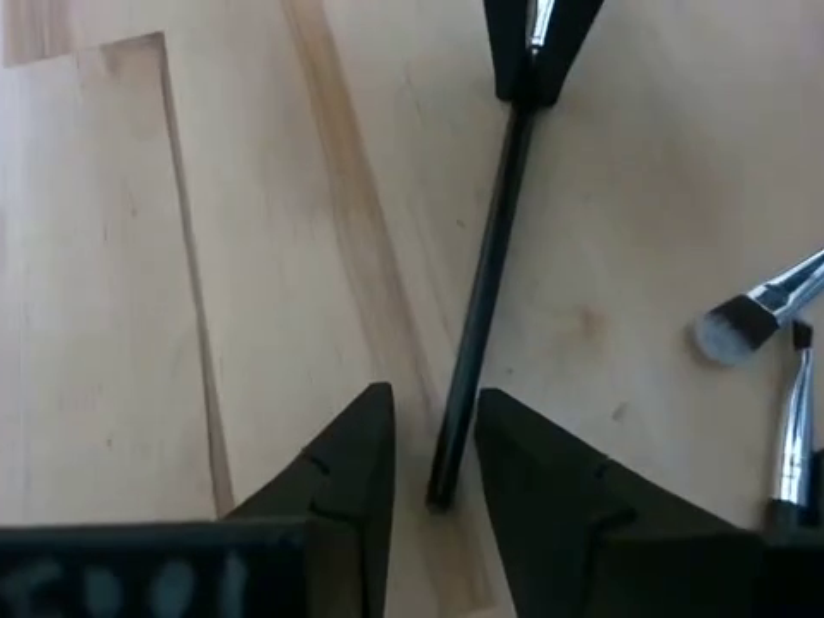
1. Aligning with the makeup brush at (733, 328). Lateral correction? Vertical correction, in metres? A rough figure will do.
Right: 0.05 metres, then up: 0.02 metres
